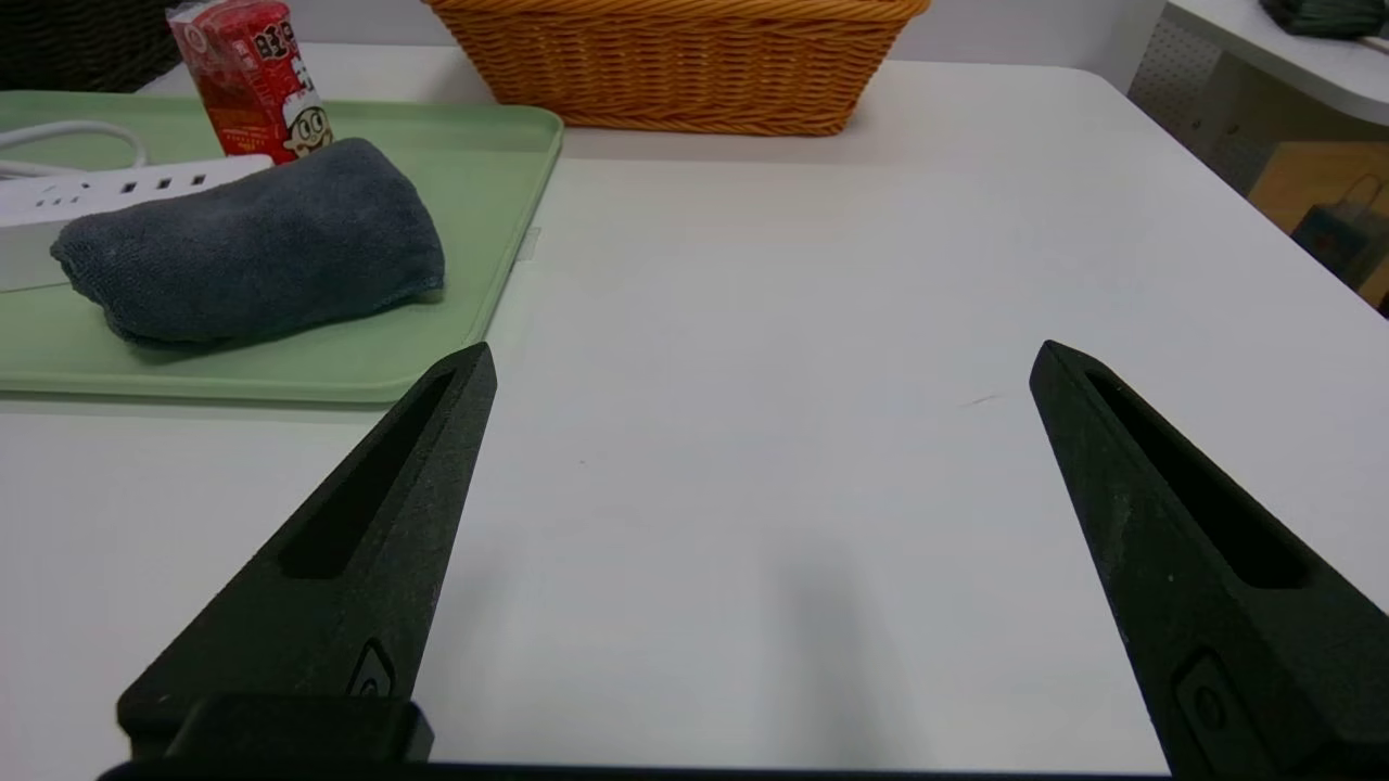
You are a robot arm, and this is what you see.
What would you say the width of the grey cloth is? Probably around 5.9 centimeters.
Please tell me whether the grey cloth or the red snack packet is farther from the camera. Looks like the red snack packet.
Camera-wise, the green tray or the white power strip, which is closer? It looks like the white power strip is nearer.
